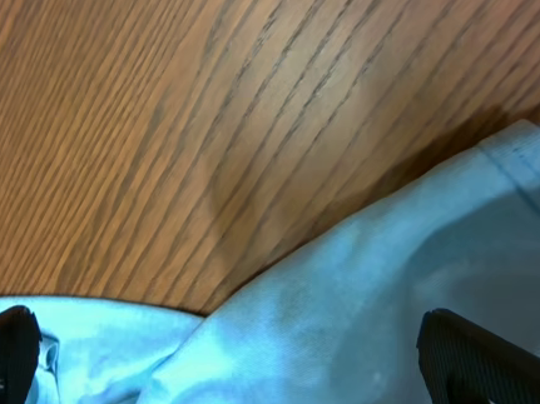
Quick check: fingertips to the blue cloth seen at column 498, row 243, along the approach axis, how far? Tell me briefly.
5.2 centimeters.
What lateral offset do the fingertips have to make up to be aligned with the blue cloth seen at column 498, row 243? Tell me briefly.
From here, 9.7 centimeters right.
